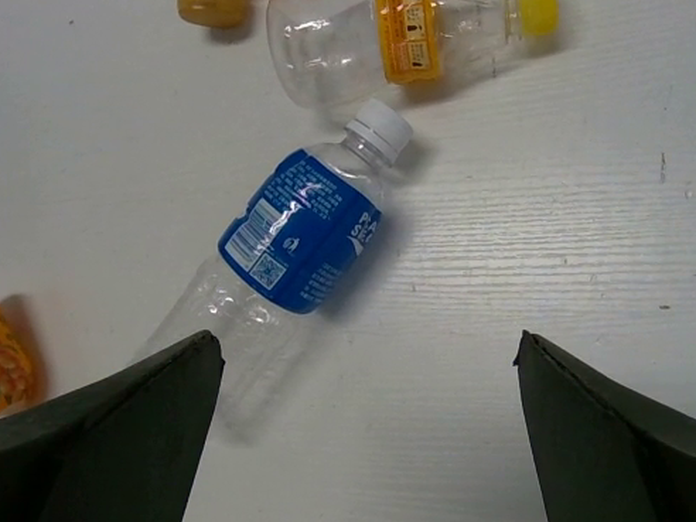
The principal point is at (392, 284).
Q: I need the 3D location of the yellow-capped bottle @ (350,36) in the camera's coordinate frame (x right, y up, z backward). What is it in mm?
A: (-22, 130, -288)
